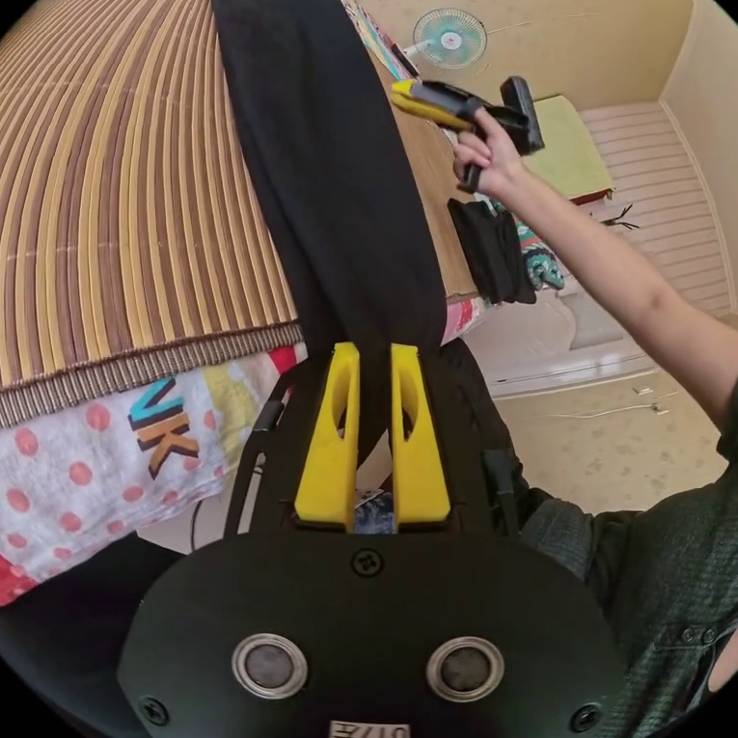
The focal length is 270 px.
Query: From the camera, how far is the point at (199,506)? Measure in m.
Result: 0.114 m
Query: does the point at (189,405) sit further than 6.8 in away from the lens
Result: no
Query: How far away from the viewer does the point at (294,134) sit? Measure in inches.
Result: 6.4 in
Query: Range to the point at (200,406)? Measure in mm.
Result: 104 mm
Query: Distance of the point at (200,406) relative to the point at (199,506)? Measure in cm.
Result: 5.8 cm
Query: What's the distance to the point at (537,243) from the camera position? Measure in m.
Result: 0.780 m
